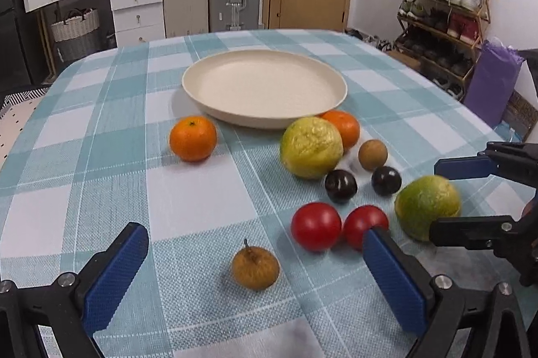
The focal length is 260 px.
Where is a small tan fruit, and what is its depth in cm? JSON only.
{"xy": [372, 154], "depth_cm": 24.9}
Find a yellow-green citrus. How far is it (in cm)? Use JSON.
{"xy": [311, 147], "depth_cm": 21.6}
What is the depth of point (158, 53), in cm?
53.0
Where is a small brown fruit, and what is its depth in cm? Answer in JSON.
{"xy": [254, 267], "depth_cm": 15.2}
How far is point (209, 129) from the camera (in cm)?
25.6
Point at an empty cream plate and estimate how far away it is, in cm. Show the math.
Position in the image: (265, 89)
Edge pixels: (181, 76), (343, 101)
Span in pixels = √((343 - 181)² + (101 - 76)²) = 164 px
True span ≈ 23.4 cm
Depth = focal length × true span / span in pixels = 260 × 23.4 / 164 = 37.1 cm
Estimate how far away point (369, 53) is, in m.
0.608
